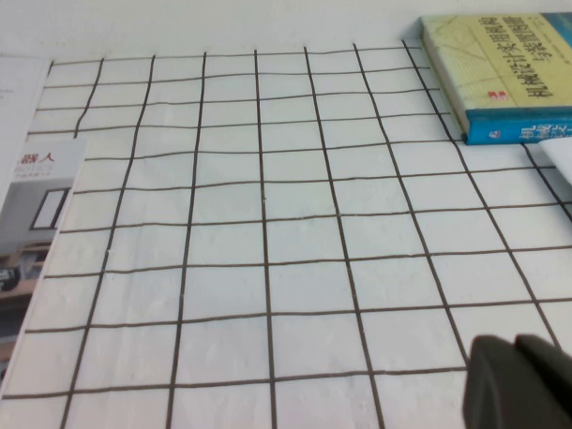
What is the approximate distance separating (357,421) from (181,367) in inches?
3.52

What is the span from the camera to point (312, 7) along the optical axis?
0.533 m

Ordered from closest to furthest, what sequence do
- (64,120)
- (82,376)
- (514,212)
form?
1. (82,376)
2. (514,212)
3. (64,120)

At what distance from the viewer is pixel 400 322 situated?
0.989 ft

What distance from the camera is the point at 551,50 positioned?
489 millimetres

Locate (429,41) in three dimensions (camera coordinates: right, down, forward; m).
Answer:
(0.130, -0.157, 0.524)

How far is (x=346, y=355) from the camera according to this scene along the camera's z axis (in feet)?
0.938

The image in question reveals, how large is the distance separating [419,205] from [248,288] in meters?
0.130

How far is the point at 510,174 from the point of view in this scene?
398 millimetres

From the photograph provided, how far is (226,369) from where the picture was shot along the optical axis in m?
0.280

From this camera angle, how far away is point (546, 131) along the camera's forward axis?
41.8cm

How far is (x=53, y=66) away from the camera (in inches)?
20.92

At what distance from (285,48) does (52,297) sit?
0.338 meters

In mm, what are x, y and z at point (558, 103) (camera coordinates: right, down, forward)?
(199, -81, 423)

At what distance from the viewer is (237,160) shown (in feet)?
1.363

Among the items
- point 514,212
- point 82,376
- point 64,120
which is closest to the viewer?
point 82,376

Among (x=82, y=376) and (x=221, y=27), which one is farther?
(x=221, y=27)

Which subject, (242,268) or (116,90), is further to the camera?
(116,90)

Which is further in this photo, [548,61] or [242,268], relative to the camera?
[548,61]

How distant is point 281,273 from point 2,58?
381 mm

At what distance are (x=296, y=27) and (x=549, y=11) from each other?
246 mm

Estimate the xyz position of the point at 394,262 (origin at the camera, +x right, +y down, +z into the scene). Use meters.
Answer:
(0.064, 0.029, 0.335)

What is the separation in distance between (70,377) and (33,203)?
145 mm
